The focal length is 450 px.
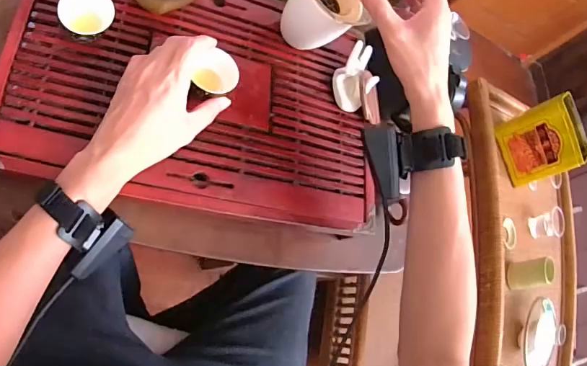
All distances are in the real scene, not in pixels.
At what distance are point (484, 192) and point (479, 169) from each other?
4.7cm

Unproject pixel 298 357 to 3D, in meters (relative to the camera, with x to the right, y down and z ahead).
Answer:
(0.018, 0.262, 0.634)

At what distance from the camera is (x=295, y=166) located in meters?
0.480

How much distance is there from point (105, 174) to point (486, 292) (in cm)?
68.5

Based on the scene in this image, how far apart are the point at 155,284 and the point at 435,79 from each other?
851 mm

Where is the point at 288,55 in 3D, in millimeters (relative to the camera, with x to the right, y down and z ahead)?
(-3, -151, 519)

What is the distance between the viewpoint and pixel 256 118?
0.467m

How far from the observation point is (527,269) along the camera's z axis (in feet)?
2.731

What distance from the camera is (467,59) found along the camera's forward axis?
55.9cm

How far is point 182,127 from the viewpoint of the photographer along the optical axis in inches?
14.81

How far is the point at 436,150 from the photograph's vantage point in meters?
0.380

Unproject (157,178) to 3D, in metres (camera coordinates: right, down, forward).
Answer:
(-0.124, -0.004, 0.394)

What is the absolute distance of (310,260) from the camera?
0.517 metres

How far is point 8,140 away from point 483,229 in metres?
0.780

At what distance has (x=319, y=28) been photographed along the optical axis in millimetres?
447

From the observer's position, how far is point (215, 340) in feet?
1.895
